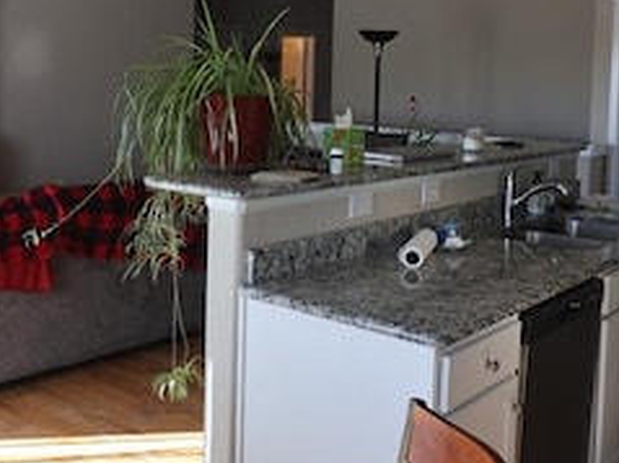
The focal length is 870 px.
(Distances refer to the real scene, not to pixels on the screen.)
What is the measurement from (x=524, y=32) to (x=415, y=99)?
3.71ft

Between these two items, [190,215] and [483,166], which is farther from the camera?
[483,166]

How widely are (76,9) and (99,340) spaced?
14.7ft

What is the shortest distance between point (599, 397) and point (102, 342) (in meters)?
2.28

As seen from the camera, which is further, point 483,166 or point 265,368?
point 483,166

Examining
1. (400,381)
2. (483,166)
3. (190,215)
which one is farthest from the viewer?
(483,166)

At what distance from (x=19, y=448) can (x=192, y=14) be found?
634 centimetres

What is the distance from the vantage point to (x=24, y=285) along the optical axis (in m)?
3.68

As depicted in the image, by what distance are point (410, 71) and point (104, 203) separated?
4.51 m

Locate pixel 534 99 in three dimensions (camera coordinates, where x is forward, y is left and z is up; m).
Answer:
(7.06, -1.82, 1.08)

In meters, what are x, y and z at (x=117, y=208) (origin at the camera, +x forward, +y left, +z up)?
(3.84, 0.84, 0.11)

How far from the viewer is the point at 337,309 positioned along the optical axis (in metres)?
2.13

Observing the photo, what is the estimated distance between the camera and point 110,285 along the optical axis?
4.04 metres

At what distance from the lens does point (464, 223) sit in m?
3.29

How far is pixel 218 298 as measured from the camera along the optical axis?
2304 mm

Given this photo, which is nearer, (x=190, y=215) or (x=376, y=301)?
(x=376, y=301)

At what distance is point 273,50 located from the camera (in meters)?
10.7

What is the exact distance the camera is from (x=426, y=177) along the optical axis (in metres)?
2.96

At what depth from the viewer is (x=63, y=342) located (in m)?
3.95

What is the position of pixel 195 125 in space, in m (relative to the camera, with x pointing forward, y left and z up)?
(2.44, 0.32, 0.30)

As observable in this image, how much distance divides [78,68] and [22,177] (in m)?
1.12

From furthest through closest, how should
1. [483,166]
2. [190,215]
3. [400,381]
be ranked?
1. [483,166]
2. [190,215]
3. [400,381]

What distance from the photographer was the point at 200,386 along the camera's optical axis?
396 cm
